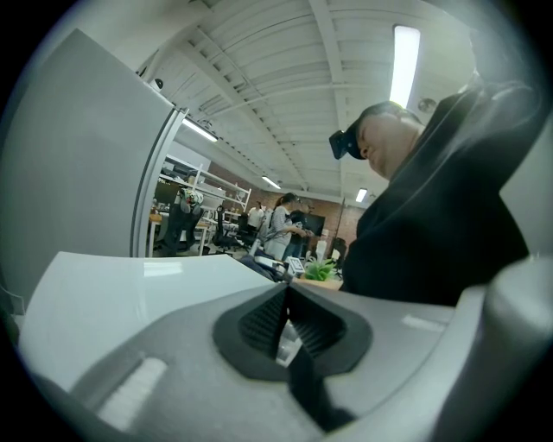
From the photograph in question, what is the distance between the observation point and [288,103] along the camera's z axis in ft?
5.329

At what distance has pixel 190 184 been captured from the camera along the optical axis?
2.387 meters

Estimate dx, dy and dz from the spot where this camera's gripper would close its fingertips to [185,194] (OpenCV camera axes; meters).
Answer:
(-1.183, -0.362, 1.303)

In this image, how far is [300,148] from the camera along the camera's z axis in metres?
2.809

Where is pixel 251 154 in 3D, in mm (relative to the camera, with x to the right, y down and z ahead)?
(-807, -1878, 3536)

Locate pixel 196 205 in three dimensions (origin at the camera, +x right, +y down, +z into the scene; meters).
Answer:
(-1.075, -0.175, 1.526)

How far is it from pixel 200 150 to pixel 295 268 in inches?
150.61

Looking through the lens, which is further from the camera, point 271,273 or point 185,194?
point 185,194

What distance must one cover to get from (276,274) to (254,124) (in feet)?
8.400

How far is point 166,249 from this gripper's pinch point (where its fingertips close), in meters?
2.119

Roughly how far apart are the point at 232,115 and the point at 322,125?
5.645ft

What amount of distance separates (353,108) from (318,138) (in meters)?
0.981

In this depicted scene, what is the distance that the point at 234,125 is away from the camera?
2.371 meters

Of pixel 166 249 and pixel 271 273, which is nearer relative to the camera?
pixel 271 273

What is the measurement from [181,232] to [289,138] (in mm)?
2648

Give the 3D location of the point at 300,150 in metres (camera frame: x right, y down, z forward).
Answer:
(0.488, -1.636, 2.879)

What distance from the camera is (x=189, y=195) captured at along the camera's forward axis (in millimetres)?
1428

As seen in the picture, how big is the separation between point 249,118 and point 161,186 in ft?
6.071

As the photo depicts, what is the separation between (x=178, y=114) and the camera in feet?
1.131

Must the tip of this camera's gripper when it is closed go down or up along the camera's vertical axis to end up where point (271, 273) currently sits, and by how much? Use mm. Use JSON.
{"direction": "down", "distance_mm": 122}

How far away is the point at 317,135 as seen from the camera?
7.279ft

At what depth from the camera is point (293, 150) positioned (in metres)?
2.939

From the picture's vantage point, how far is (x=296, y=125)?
2.097m
